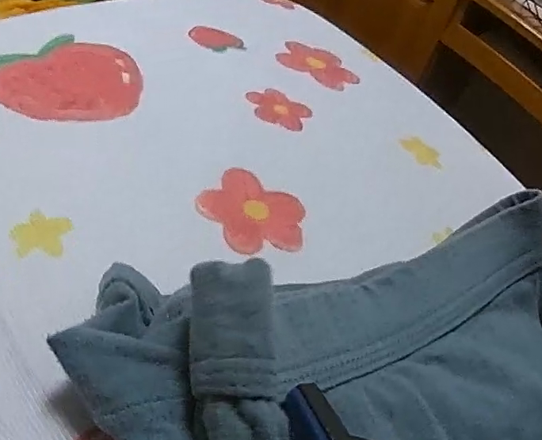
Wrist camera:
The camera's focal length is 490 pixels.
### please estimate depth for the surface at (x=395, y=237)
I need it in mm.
210 millimeters.

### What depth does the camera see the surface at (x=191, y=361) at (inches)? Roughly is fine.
4 inches.

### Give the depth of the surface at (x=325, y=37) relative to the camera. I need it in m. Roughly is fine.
0.34 meters.

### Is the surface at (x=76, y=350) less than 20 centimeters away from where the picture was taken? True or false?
True.

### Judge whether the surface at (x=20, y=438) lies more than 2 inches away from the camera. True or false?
True.

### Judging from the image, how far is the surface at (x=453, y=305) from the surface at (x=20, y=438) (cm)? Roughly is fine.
15 centimeters.

